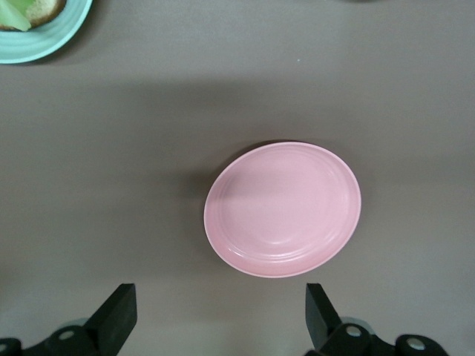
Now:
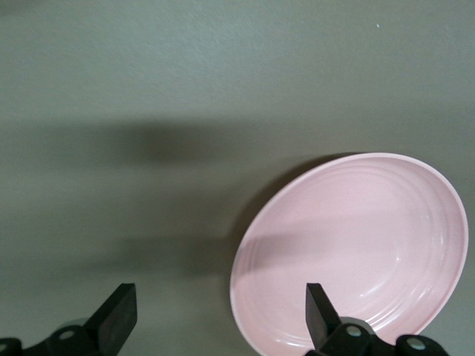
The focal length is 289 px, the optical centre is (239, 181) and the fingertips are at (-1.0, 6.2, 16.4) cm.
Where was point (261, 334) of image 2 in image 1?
[220, 243]
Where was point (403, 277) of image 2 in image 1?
[321, 224]
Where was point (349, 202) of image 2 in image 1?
[284, 169]
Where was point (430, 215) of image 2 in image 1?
[339, 183]
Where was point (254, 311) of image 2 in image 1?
[215, 228]
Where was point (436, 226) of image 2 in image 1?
[343, 189]
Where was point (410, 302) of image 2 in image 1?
[325, 242]
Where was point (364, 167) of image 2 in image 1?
[291, 149]
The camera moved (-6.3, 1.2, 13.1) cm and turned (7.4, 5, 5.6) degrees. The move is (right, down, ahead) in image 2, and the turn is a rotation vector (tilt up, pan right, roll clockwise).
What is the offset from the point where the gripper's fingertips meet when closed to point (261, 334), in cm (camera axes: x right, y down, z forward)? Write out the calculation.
In image 1: (220, 243)
Lens distortion: small
With the camera's turn undone = (220, 243) rotated by (-7.4, -5, -5.6) degrees = (202, 287)
Disparity in x = 202 − 261 = -59 px
Pixels from centre = 202 − 239 = -37 px
Depth = (focal length × move right − pixels from centre × move ahead) / disparity = (289 × (-6.3) − (-37) × 13.1) / (-59) = (-1820.7 − (-484.7)) / (-59) = -1336 / (-59) = 22.6 cm
Right of the camera ≈ 1.7 cm
Down from the camera ≈ 12.1 cm
Offset = (right, down, depth) − fingertips = (1.7, 12.1, 22.6) − (-1.0, 6.2, 16.4) = (2.7, 5.9, 6.2) cm
Between the fingers? no
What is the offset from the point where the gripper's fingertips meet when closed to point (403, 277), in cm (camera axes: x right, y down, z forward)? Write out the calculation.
In image 1: (321, 224)
Lens distortion: small
With the camera's turn undone = (321, 224) rotated by (-7.4, -5, -5.6) degrees = (302, 255)
Disparity in x = 302 − 403 = -101 px
Pixels from centre = 302 − 239 = 63 px
Depth = (focal length × move right − pixels from centre × move ahead) / disparity = (289 × (-6.3) − 63 × 13.1) / (-101) = (-1820.7 − 825.3) / (-101) = -2646 / (-101) = 26.2 cm
Right of the camera ≈ 15.1 cm
Down from the camera ≈ 8.8 cm
Offset = (right, down, depth) − fingertips = (15.1, 8.8, 26.2) − (-1.0, 6.2, 16.4) = (16.1, 2.6, 9.8) cm
Between the fingers? no
